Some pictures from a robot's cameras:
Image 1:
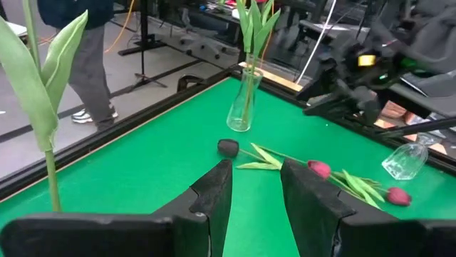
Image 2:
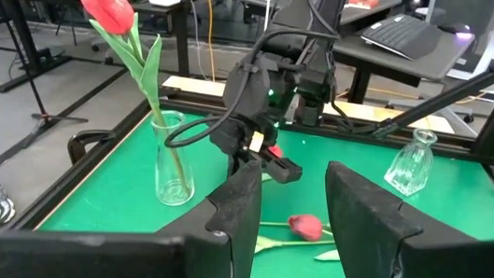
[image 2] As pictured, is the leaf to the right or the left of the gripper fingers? right
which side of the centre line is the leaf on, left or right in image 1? left
